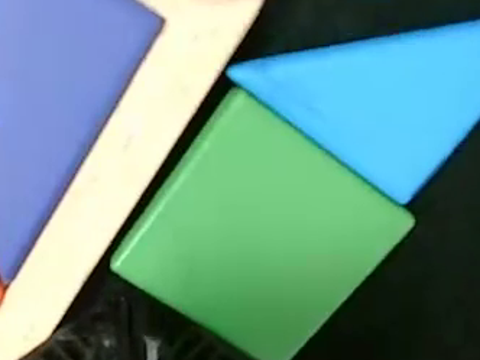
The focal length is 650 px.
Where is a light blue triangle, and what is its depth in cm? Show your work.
Location: (401, 91)
Edge pixels: (393, 35), (420, 186)
Span in pixels = √((420 − 393)² + (186 − 35)²) = 153 px
Real span ≈ 2.4 cm
Distance = focal length × real span ÷ span in pixels = 650 × 2.4 ÷ 153 = 10.2 cm
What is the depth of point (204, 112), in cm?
10.7
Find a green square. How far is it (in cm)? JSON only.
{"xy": [263, 229], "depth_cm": 11.0}
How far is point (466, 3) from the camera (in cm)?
10.1
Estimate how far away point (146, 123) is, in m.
0.10
